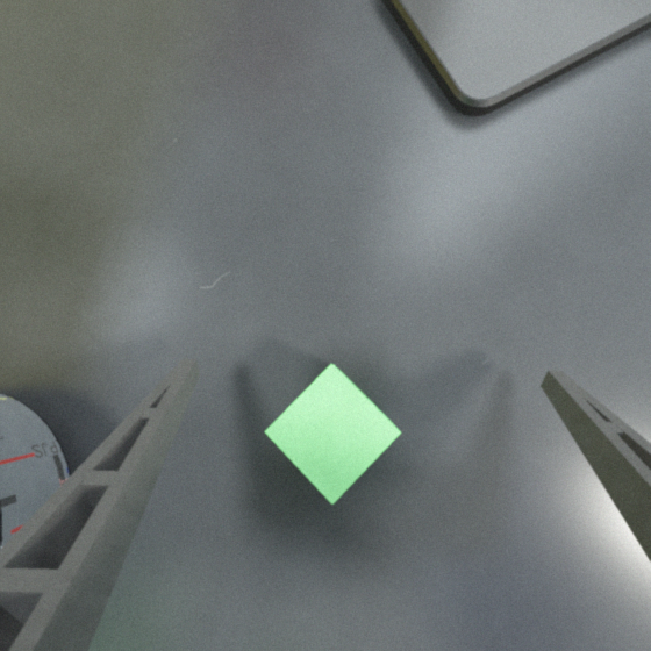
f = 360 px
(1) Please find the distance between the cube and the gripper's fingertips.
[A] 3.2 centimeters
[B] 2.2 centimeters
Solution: B
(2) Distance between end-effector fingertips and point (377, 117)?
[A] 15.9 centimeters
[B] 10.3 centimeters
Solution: B
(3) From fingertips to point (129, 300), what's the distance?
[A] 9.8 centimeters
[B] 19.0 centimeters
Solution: A
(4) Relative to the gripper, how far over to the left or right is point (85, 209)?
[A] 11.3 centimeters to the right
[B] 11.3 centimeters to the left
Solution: B
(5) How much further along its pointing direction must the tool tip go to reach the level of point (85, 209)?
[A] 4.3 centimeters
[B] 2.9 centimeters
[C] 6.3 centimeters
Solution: C
